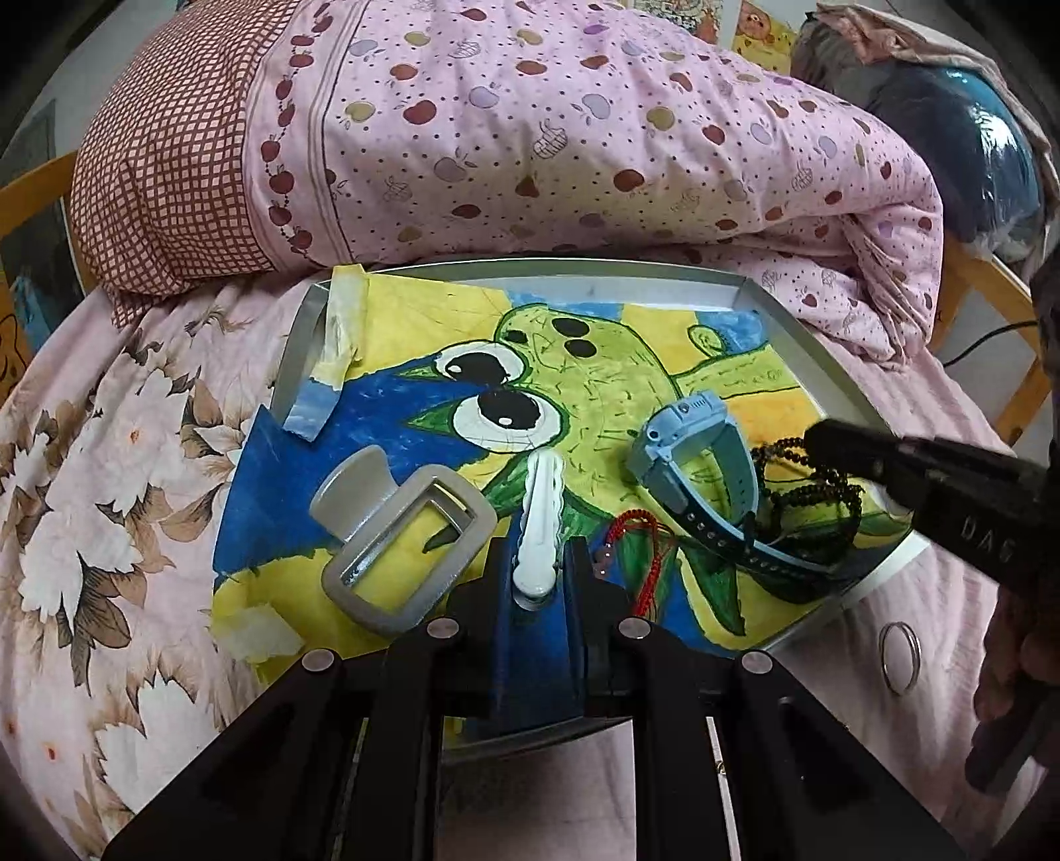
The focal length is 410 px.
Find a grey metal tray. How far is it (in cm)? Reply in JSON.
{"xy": [302, 338], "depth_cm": 19.1}
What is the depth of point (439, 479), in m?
0.14
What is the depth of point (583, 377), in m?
0.23
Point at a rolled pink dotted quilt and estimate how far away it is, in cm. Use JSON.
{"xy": [530, 146], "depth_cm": 20.1}
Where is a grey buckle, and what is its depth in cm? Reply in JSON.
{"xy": [411, 543], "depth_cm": 15.7}
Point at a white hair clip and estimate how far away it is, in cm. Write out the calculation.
Location: (542, 510)
Edges: (519, 526), (560, 532)
Size in the image = √((560 - 519)² + (532 - 526)²) = 41 px
Actual size ≈ 1.3 cm
Depth = focal length × actual size / size in the image = 410 × 1.3 / 41 = 13.0 cm
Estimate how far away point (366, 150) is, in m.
0.18
